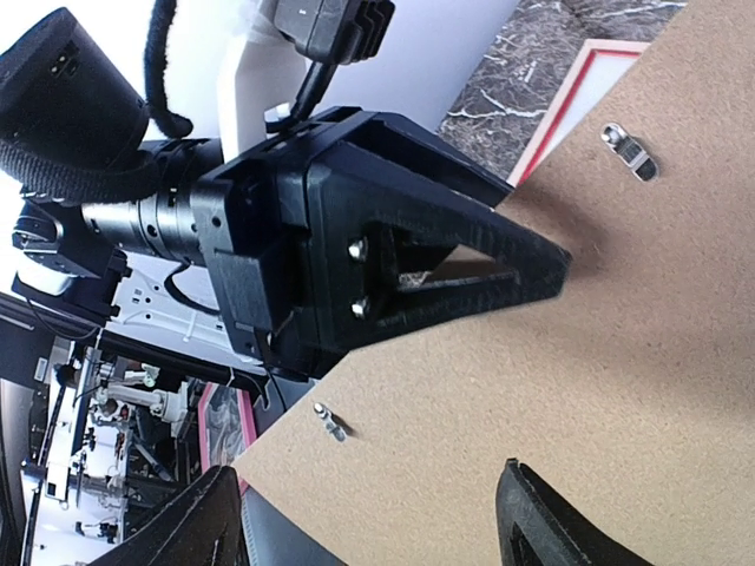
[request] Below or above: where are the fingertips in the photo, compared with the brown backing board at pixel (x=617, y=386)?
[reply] below
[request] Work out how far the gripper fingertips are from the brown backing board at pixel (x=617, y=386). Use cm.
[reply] 10.3 cm
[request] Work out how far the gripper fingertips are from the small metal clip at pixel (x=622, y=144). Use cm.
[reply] 12.4 cm
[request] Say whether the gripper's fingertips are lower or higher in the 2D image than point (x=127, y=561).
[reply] higher
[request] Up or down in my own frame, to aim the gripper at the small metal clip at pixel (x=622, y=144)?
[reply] up
